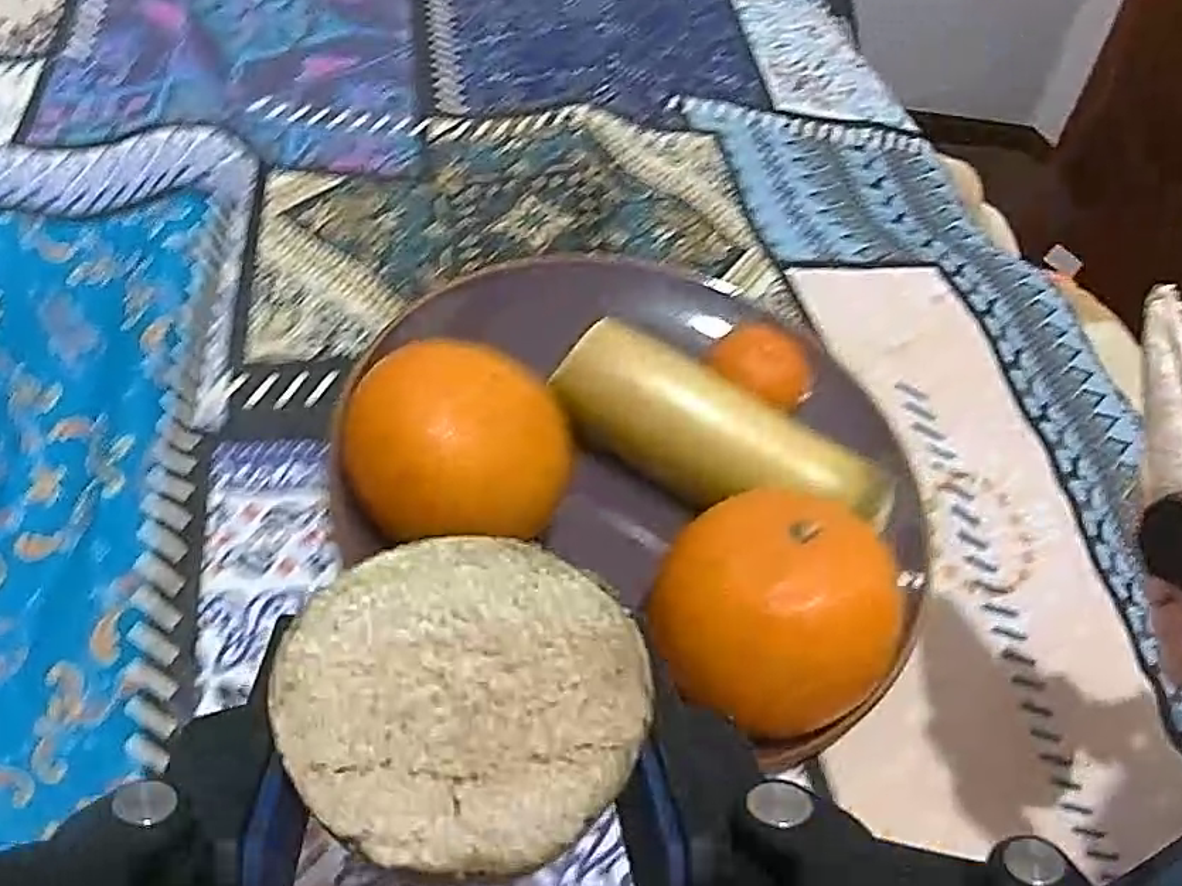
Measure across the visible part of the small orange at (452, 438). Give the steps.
True size ≈ 6.1 cm
Endpoints: (340, 441), (569, 436)
Size in the image = √((569 - 340)² + (441 - 436)²) = 229 px
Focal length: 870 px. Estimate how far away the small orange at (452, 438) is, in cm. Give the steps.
Distance from the camera = focal length · true size / size in the image = 870 · 6.1 / 229 = 23.2 cm
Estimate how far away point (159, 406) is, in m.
0.260
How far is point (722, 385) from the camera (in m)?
0.263
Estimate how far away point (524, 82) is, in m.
0.442
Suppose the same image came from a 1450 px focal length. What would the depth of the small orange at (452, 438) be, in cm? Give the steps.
Distance from the camera = focal length · true size / size in the image = 1450 · 6.1 / 229 = 38.6 cm
